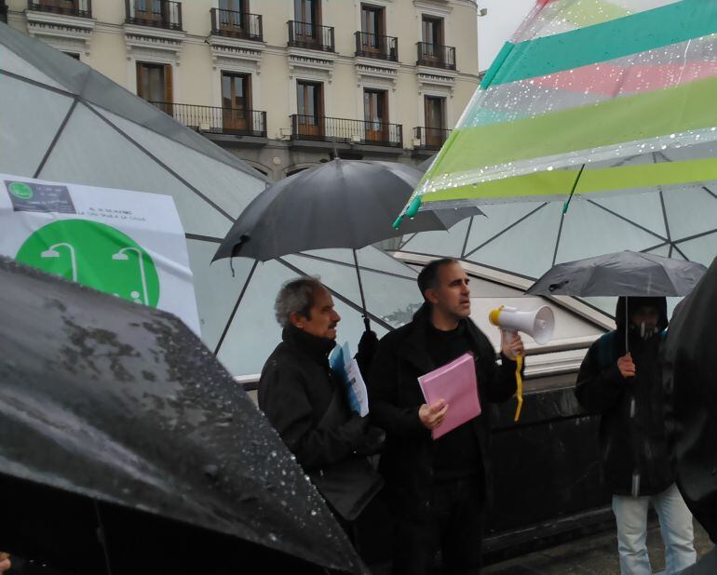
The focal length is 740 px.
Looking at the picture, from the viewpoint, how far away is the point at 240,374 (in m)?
4.45

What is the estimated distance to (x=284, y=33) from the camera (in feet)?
96.4

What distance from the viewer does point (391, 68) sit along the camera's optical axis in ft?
102

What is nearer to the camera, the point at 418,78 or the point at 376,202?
the point at 376,202

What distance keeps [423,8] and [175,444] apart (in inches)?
1325

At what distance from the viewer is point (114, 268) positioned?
12.9 feet

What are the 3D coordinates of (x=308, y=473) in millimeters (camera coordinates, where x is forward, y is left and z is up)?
(2699, 181, -675)

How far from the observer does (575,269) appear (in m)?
4.06

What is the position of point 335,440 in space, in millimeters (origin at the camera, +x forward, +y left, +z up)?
(2658, 82, -548)

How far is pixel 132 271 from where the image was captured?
395cm

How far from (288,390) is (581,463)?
9.20ft

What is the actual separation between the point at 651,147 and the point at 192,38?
28.2 meters

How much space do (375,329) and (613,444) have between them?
2132 mm

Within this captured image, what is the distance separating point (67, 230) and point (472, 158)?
247cm

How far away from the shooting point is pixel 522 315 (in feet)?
9.10

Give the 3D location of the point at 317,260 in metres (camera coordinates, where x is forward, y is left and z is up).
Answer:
(5.50, 0.31, 0.20)

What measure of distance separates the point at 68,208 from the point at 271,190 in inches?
47.6

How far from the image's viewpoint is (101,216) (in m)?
4.04

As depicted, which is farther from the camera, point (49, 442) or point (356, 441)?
point (356, 441)

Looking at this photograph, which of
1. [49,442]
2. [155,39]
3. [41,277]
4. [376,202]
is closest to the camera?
[49,442]

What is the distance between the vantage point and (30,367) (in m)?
0.83

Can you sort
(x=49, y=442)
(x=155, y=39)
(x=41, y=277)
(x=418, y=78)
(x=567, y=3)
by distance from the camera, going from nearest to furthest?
(x=49, y=442), (x=41, y=277), (x=567, y=3), (x=155, y=39), (x=418, y=78)

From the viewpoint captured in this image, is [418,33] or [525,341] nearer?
[525,341]
